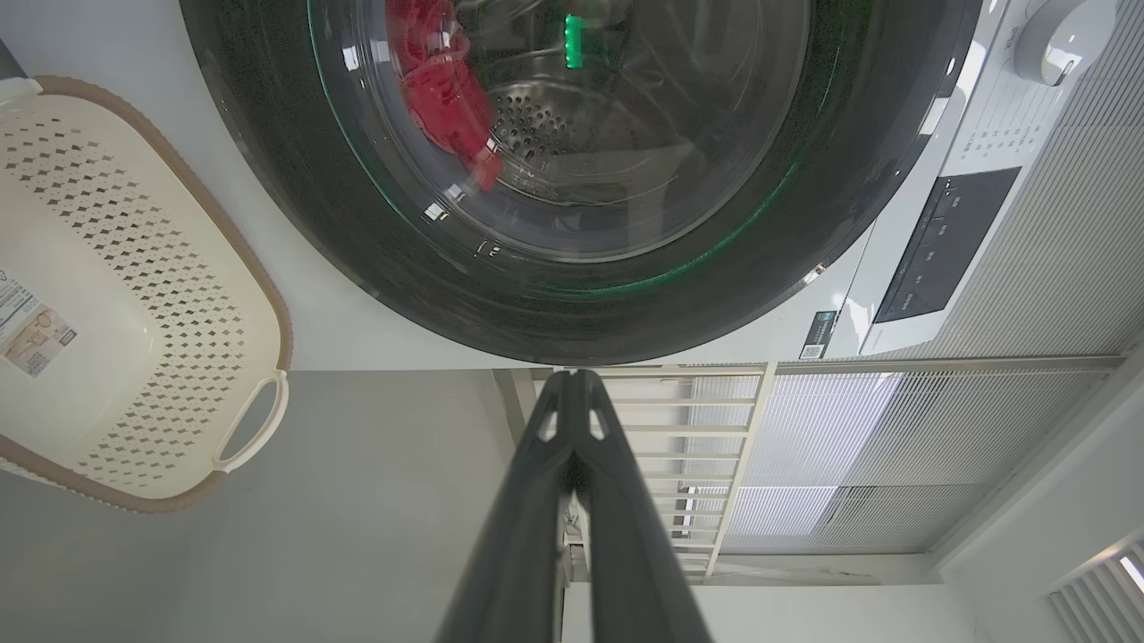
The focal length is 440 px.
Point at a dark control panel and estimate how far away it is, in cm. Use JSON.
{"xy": [944, 246], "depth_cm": 39.1}
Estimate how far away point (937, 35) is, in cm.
23.9
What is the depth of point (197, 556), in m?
0.495
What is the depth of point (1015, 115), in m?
0.313
